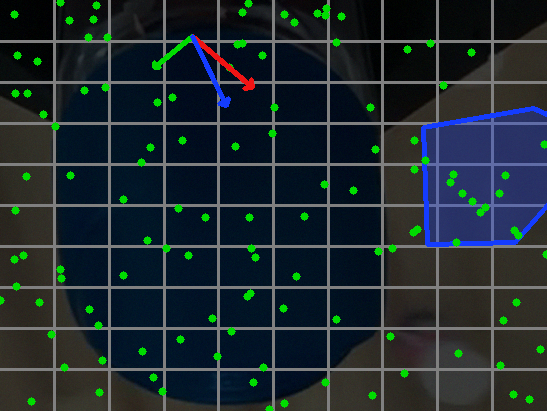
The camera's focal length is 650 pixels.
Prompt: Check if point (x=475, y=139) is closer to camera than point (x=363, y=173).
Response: no

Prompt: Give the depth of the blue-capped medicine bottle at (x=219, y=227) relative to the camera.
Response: around 2.8 inches

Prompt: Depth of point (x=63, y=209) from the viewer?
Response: around 3.1 inches

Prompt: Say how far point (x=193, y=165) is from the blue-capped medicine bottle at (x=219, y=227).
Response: around 0.3 inches

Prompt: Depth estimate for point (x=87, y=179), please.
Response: around 3.0 inches

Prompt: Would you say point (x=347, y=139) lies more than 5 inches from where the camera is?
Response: no

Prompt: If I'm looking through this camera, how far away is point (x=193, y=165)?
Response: around 2.8 inches

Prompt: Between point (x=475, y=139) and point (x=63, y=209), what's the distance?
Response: around 17.0 inches

